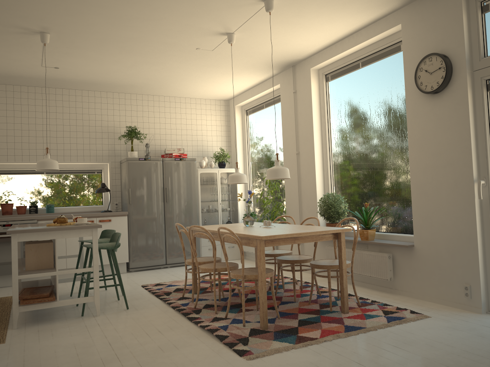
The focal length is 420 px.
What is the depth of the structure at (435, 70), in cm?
391.3
